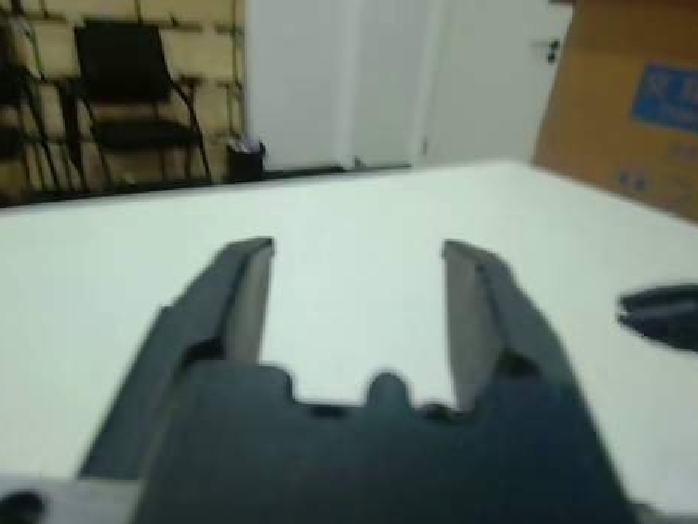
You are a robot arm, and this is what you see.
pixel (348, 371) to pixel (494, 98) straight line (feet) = 10.1
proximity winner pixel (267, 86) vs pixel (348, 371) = pixel (348, 371)
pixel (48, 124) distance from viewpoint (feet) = 8.3
